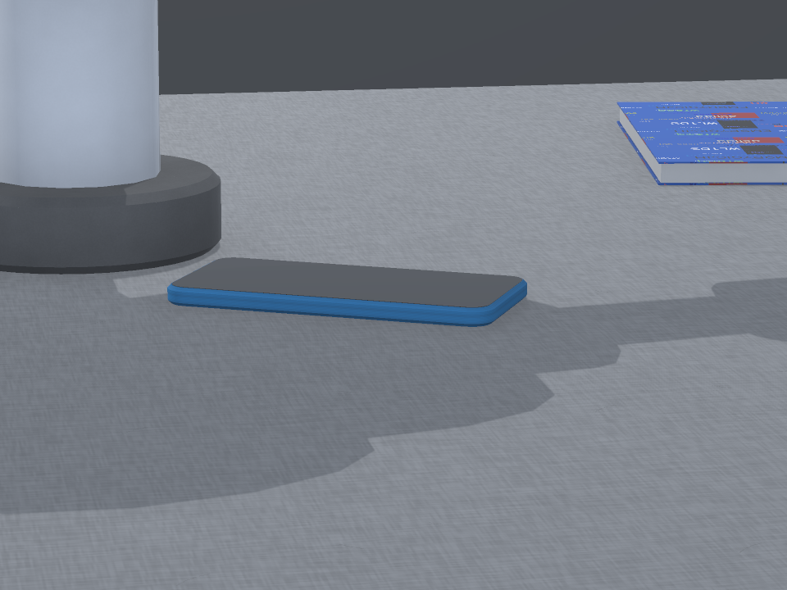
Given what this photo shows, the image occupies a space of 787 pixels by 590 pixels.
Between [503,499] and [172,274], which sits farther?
[172,274]

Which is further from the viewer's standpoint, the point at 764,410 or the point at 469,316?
the point at 469,316

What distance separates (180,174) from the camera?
4.312 ft

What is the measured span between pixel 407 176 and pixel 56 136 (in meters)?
0.29

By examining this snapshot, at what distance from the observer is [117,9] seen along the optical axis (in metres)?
1.27

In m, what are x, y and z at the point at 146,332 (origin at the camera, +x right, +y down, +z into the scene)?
(-0.101, 0.015, 1.151)

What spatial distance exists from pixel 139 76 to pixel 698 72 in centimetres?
83.5

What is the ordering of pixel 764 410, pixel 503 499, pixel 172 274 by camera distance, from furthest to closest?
pixel 172 274 → pixel 764 410 → pixel 503 499

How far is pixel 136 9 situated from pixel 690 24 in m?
0.83

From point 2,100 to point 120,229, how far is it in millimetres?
85

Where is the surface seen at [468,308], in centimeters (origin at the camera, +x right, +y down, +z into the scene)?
(3.1, 0.6, 116.0)

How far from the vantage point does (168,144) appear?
1.62 m

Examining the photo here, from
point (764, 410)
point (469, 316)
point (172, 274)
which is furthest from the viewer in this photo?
point (172, 274)

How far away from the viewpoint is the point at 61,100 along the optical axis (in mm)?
1271

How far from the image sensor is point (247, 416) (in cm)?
101.9

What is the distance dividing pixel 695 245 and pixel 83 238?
291 millimetres

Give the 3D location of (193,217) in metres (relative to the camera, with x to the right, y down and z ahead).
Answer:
(-0.091, -0.035, 1.287)

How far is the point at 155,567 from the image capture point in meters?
0.84

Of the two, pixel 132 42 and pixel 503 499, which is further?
pixel 132 42

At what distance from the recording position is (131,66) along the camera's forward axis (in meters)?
1.28

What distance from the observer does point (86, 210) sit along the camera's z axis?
1.25 metres

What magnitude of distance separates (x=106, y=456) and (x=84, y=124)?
0.34 metres

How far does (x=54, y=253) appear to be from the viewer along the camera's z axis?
1257mm
